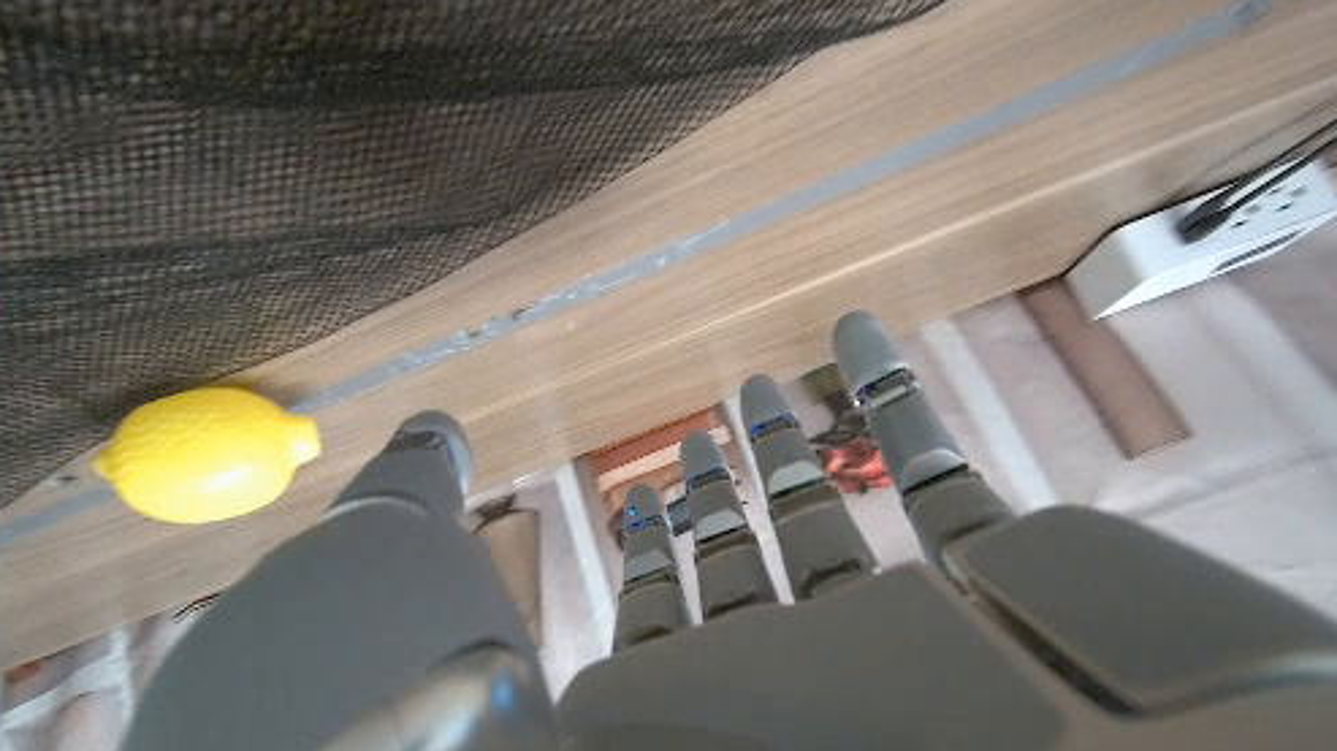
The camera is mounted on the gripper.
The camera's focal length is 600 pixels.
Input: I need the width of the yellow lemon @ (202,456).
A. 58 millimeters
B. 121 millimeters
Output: A
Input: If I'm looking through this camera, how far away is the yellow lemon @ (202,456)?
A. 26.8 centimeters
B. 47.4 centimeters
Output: A
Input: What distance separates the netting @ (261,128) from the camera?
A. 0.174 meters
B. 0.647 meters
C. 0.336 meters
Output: A
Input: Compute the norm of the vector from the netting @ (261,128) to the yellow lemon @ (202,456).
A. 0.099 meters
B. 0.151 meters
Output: B
